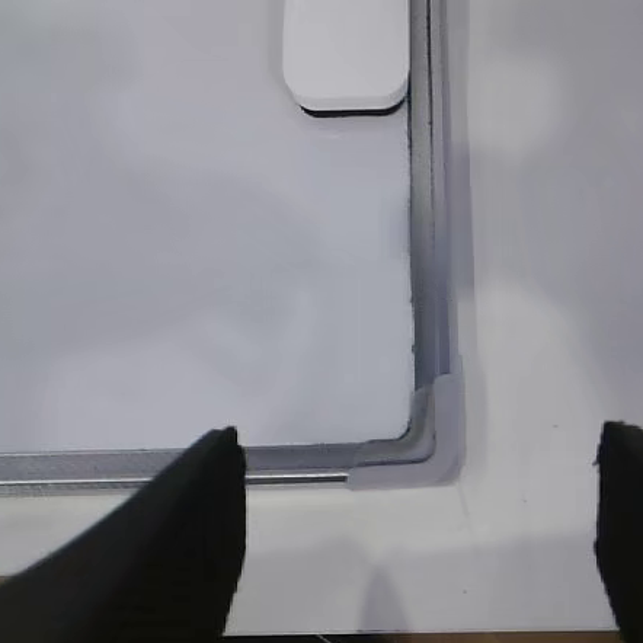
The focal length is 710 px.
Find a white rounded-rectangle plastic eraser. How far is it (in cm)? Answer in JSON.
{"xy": [346, 47], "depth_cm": 34.6}
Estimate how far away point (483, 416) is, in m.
0.318
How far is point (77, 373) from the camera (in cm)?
32.2
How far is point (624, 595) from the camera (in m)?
0.109
